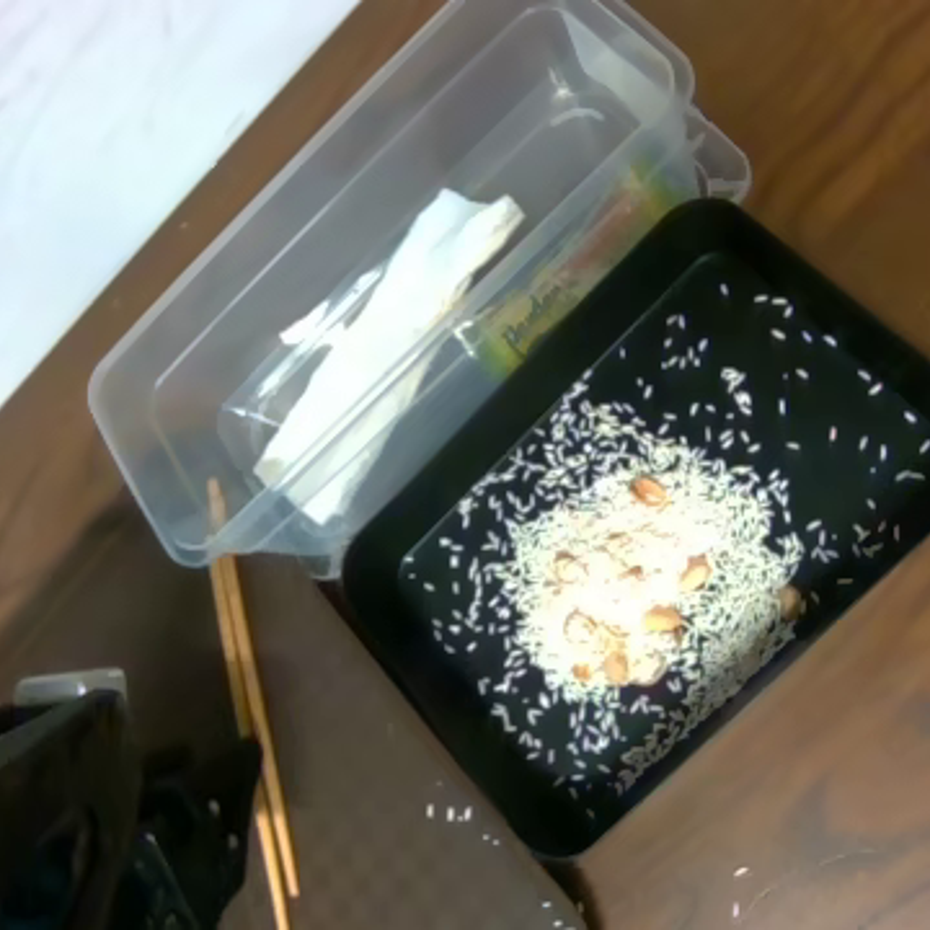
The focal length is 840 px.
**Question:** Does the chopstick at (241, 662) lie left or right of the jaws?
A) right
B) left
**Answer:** B) left

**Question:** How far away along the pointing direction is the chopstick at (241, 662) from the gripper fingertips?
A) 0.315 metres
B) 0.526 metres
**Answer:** A) 0.315 metres

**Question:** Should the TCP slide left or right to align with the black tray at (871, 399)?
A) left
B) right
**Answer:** B) right

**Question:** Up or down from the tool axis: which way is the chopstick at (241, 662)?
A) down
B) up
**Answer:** A) down

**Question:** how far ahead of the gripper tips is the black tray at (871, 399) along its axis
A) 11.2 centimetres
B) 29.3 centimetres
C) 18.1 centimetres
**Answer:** B) 29.3 centimetres

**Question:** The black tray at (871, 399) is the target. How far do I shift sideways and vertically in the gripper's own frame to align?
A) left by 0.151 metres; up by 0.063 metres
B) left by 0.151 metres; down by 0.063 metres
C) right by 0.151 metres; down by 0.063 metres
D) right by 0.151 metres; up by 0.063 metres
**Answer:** C) right by 0.151 metres; down by 0.063 metres

